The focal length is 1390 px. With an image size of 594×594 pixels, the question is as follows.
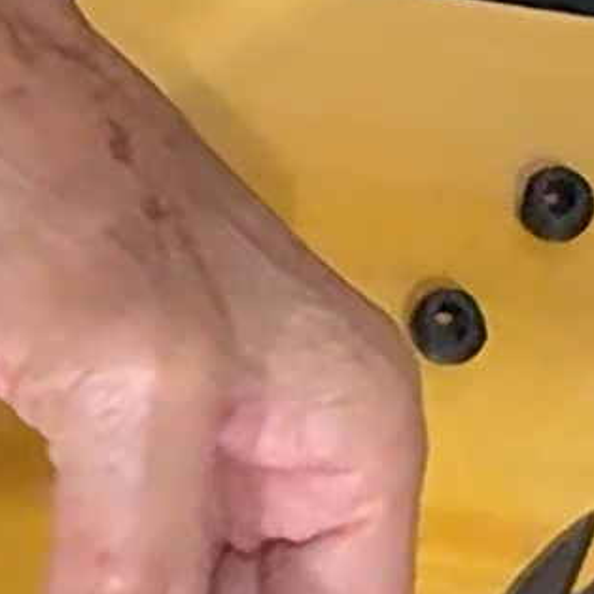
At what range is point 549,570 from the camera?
321 mm

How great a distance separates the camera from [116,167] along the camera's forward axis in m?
0.174

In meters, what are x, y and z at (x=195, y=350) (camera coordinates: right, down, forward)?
(-0.012, 0.006, 0.163)

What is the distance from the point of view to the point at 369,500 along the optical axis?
193 millimetres

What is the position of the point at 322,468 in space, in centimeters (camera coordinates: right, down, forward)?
(0.3, 2.3, 19.2)

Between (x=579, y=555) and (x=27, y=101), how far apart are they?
19.6 centimetres

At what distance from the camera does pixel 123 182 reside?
173 millimetres

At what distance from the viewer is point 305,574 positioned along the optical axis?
0.196m

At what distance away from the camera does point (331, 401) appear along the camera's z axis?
0.616ft

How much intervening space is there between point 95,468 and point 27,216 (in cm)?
3.2

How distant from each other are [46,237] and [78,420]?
22 millimetres

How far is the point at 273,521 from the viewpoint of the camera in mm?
198

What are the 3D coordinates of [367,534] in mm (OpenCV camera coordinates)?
(10, 33, 194)

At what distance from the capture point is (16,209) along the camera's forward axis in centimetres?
16.9

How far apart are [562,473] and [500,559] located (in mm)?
25

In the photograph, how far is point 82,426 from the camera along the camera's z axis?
164 millimetres
